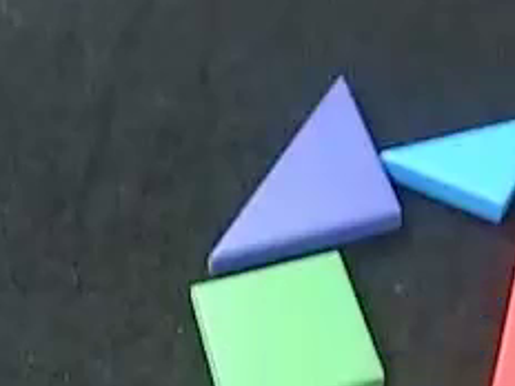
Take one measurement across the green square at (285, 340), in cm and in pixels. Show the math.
Physical span: about 3.8 cm
Edges: (208, 362), (364, 318)
Span in the image = sqrt((364 - 208)^2 + (362 - 318)^2) = 162 px
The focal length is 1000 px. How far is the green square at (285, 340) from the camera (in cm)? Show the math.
Distance = focal length * physical span / span in the image = 1000 * 3.8 / 162 = 23.5 cm
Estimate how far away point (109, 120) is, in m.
0.29
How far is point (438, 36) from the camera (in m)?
0.30
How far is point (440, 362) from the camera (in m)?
0.24
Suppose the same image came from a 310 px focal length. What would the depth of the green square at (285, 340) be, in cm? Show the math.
Distance = focal length * physical span / span in the image = 310 * 3.8 / 162 = 7.3 cm
